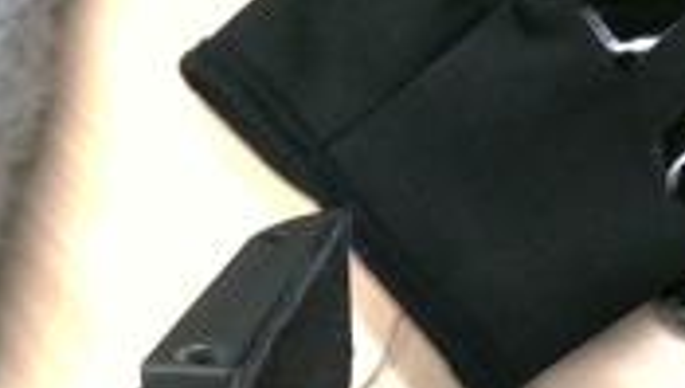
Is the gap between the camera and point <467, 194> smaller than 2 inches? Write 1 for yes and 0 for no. 0
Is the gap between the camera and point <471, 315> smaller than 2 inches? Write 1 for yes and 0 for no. 0
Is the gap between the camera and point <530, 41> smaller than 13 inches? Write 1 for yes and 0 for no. 1
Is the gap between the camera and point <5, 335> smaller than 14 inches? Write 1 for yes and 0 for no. 1
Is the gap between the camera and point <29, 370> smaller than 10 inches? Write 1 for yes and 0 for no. 1
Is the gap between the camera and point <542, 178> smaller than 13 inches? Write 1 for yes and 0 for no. 1
